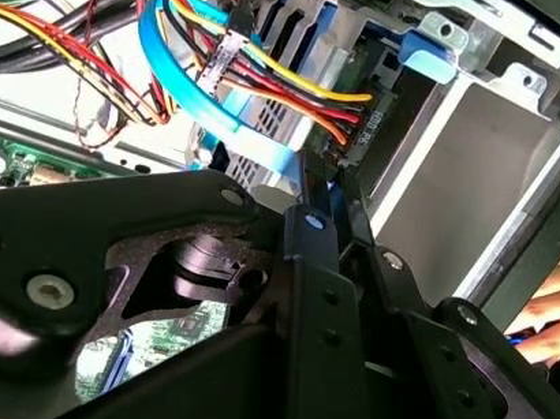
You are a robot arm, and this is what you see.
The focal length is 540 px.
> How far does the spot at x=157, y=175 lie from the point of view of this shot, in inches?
4.2 in
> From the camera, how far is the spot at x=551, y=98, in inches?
6.8 in
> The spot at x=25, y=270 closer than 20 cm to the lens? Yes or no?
yes
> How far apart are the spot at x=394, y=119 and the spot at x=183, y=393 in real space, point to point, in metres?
0.125 m
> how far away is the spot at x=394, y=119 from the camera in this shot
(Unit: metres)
0.173 m
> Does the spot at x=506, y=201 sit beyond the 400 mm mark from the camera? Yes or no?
no
